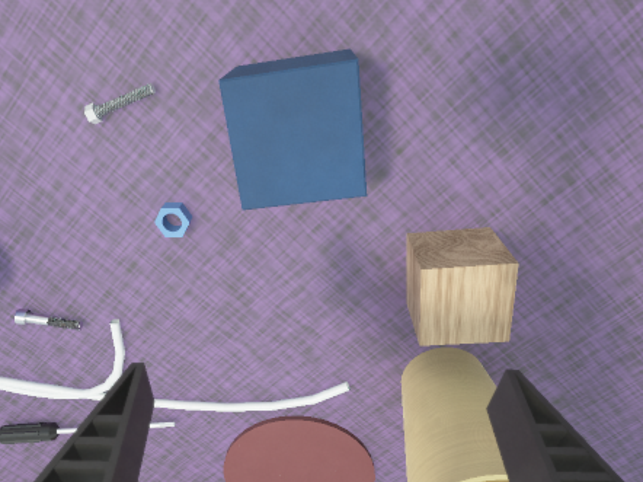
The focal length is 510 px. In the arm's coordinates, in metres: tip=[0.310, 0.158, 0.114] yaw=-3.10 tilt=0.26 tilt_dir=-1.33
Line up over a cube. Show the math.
Cube: pixel (296, 130)
Spot straight below the gripper: (318, 188)
Gap right in the image ≈ -0.011 m
Gap up in the image ≈ 0.040 m
Image right, in the arm's axes = (cos(yaw), sin(yaw)) = (cos(-3.10), sin(-3.10)) = (-0.999, -0.042)
Image up, in the arm's axes = (-sin(yaw), cos(yaw)) = (0.042, -0.999)
Move = gap right × image right + gap up × image up = -0.011 × (-0.999, -0.042) + 0.040 × (0.042, -0.999) = (0.013, -0.039) m
Target = tip + move = (0.310, 0.158) + (0.013, -0.039) = (0.323, 0.119) m
Distance to move = √(0.013² + (-0.039)²) = 0.041 m
Lined up to begin with (within 0.02 m)? 0.041 ≥ 0.02, so no
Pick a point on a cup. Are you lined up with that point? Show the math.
Cup: pixel (456, 459)
Spot straight below the gripper: (318, 188)
Gap right in the image ≈ 0.062 m
Gap up in the image ≈ -0.089 m
Image right, in the arm's axes = (cos(yaw), sin(yaw)) = (cos(-3.10), sin(-3.10)) = (-0.999, -0.042)
Image up, in the arm's axes = (-sin(yaw), cos(yaw)) = (0.042, -0.999)
Move = gap right × image right + gap up × image up = 0.062 × (-0.999, -0.042) + (-0.089) × (0.042, -0.999) = (-0.066, 0.086) m
Target = tip + move = (0.310, 0.158) + (-0.066, 0.086) = (0.244, 0.244) m
Distance to move = √((-0.066)² + 0.086²) = 0.108 m
Lined up (within 0.02 m)? 0.108 ≥ 0.02, so no
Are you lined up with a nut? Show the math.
Nut: pixel (169, 227)
Spot straight below the gripper: (318, 188)
Gap right in the image ≈ -0.078 m
Gap up in the image ≈ -0.023 m
Image right, in the arm's axes = (cos(yaw), sin(yaw)) = (cos(-3.10), sin(-3.10)) = (-0.999, -0.042)
Image up, in the arm's axes = (-sin(yaw), cos(yaw)) = (0.042, -0.999)
Move = gap right × image right + gap up × image up = -0.078 × (-0.999, -0.042) + (-0.023) × (0.042, -0.999) = (0.077, 0.026) m
Target = tip + move = (0.310, 0.158) + (0.077, 0.026) = (0.387, 0.184) m
Distance to move = √(0.077² + 0.026²) = 0.081 m
Lined up (within 0.02 m)? 0.081 ≥ 0.02, so no
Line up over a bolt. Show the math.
Bolt: pixel (117, 104)
Spot straight below the gripper: (318, 188)
Gap right in the image ≈ -0.096 m
Gap up in the image ≈ 0.040 m
Image right, in the arm's axes = (cos(yaw), sin(yaw)) = (cos(-3.10), sin(-3.10)) = (-0.999, -0.042)
Image up, in the arm's axes = (-sin(yaw), cos(yaw)) = (0.042, -0.999)
Move = gap right × image right + gap up × image up = -0.096 × (-0.999, -0.042) + 0.040 × (0.042, -0.999) = (0.098, -0.036) m
Target = tip + move = (0.310, 0.158) + (0.098, -0.036) = (0.408, 0.122) m
Distance to move = √(0.098² + (-0.036)²) = 0.104 m
Lined up to begin with (within 0.02 m)? 0.104 ≥ 0.02, so no
